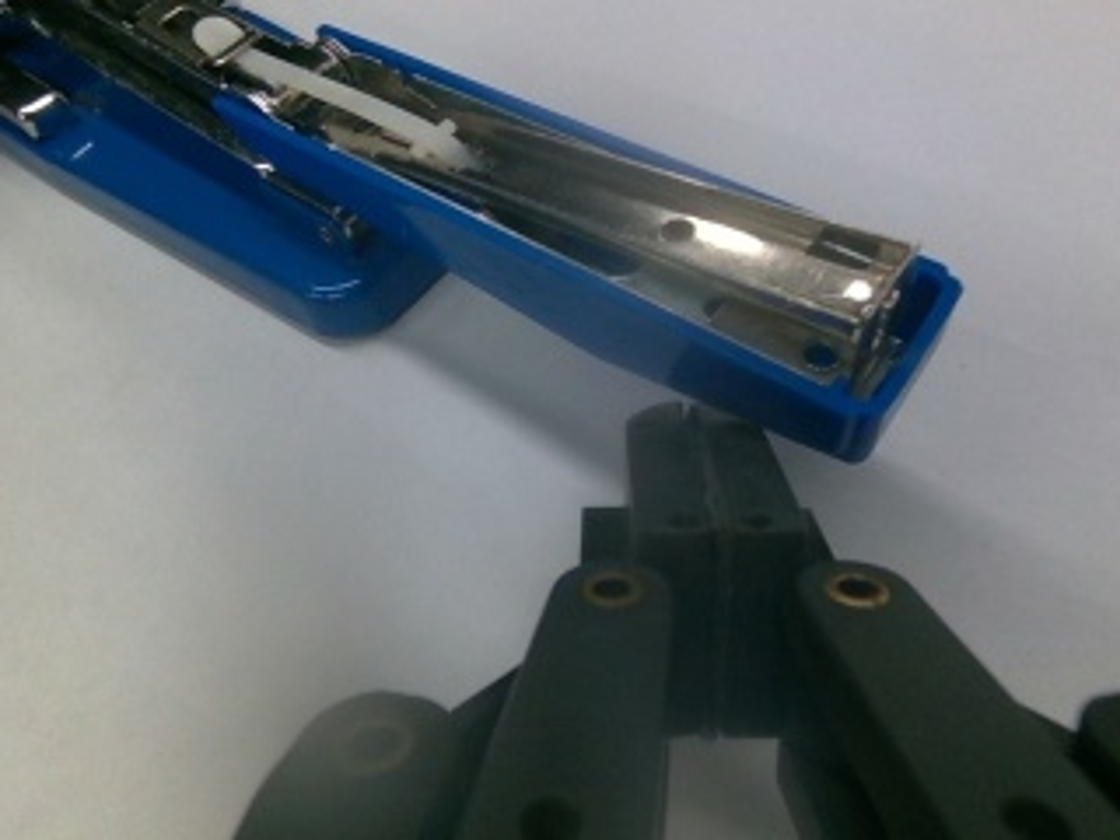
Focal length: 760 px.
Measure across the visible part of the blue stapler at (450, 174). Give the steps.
True size ≈ 4.2 cm
Edges: (397, 316), (482, 89)
Size in pixels = √((482 - 397)² + (316 - 89)²) = 242 px
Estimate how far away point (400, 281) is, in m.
0.132
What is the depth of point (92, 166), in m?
0.148
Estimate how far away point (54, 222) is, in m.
0.154
